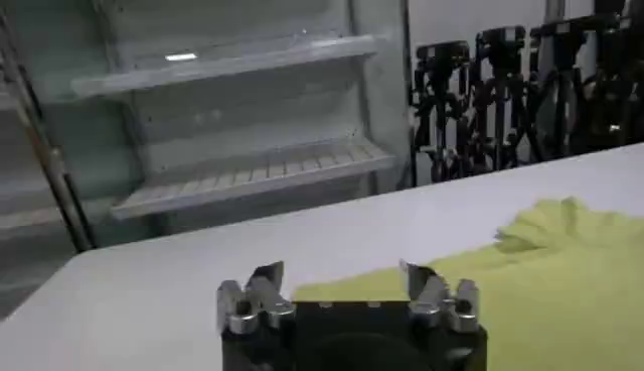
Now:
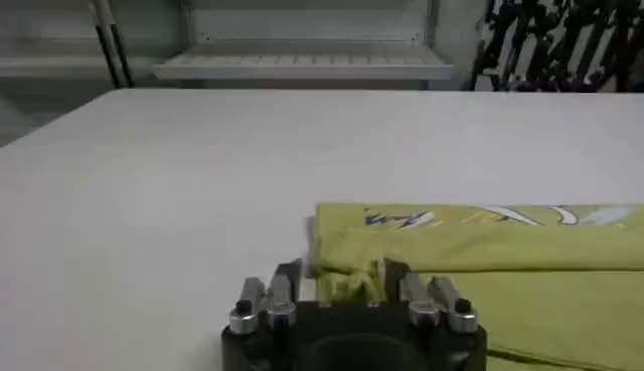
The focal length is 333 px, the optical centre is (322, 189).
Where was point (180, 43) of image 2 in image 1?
[136, 178]
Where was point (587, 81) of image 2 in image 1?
[505, 142]
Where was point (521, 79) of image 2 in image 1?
[453, 152]
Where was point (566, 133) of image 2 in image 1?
[503, 217]
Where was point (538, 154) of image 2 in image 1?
[487, 246]
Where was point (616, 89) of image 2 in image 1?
[530, 145]
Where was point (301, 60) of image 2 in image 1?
[256, 175]
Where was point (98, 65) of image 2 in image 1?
[53, 217]
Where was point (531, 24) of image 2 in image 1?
[448, 109]
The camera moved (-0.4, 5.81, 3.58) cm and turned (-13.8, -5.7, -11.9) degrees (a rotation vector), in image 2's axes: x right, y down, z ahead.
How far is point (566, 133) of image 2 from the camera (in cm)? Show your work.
In image 1: (503, 217)
Lens distortion: small
Without the rotation = (503, 217) rotated by (13.8, 5.7, 11.9) degrees = (545, 179)
Disparity in y = 179 - 133 = 46 px
Pixels from centre = 179 - 189 = -10 px
Depth = (focal length * move down - pixels from centre * move ahead) / disparity = (333 * 5.81 - (-10) * 3.58) / 46 = (1934.73 - (-35.8)) / 46 = 1970.53 / 46 = 42.8 cm
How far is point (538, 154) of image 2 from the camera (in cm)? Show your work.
In image 1: (487, 246)
Lens distortion: small
Without the rotation = (487, 246) rotated by (13.8, 5.7, 11.9) degrees = (518, 204)
Disparity in y = 204 - 154 = 50 px
Pixels from centre = 204 - 189 = 15 px
Depth = (focal length * move down - pixels from centre * move ahead) / disparity = (333 * 5.81 - 15 * 3.58) / 50 = (1934.73 - 53.7) / 50 = 1881.03 / 50 = 37.6 cm
